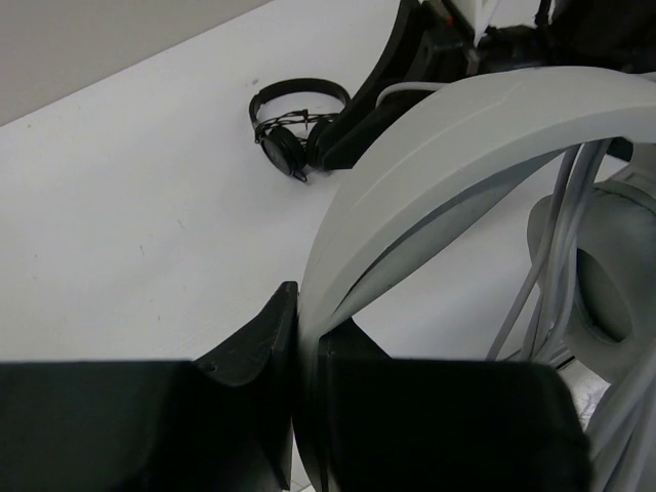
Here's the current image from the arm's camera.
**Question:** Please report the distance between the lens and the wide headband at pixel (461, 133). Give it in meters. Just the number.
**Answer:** 0.084

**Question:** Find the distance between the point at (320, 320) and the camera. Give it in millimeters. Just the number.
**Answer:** 94

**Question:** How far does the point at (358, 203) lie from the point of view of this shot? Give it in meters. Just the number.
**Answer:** 0.095

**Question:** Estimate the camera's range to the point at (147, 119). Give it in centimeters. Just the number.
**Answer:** 63.8

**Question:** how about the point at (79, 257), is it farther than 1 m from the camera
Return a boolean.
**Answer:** False

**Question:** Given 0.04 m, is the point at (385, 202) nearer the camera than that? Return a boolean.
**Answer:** False

